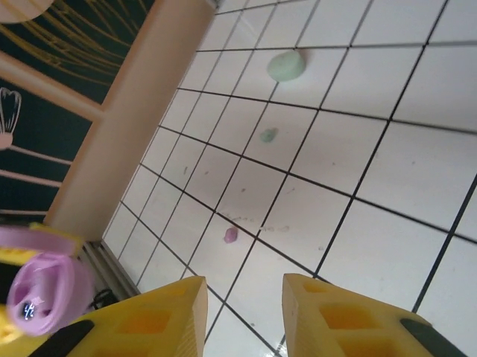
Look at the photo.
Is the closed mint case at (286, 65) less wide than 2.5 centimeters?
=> Nope
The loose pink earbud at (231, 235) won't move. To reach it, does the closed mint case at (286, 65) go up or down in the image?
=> Down
